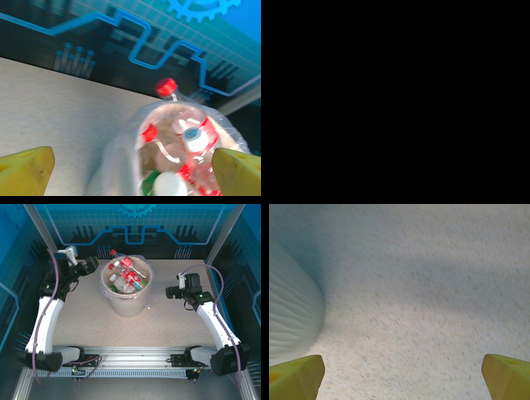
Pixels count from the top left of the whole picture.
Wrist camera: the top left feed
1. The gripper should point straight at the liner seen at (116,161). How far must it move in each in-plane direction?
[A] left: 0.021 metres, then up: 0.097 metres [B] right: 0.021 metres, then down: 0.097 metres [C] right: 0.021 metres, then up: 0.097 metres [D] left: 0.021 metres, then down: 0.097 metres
[D]
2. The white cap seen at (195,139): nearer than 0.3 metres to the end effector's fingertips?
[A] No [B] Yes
[B]
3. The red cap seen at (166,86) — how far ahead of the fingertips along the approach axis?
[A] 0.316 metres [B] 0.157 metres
[B]
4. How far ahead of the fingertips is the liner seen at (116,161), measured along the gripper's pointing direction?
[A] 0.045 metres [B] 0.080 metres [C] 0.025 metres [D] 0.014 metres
[B]
